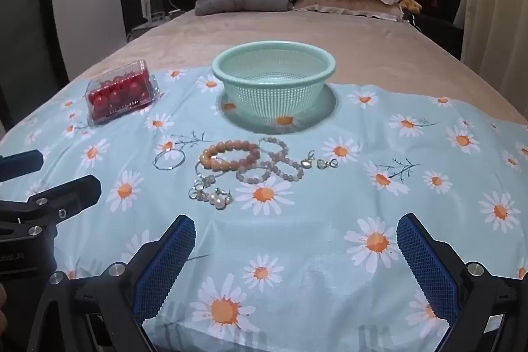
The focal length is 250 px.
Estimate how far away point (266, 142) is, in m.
0.355
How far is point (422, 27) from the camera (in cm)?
139.0
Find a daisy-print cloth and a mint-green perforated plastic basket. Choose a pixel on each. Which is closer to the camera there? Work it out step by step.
Daisy-print cloth: at (301, 284), depth: about 20.4 cm
Mint-green perforated plastic basket: at (288, 87), depth: about 33.4 cm
Comparison: 20.4 < 33.4
Closer to the camera: daisy-print cloth
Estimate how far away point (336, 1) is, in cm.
131.7
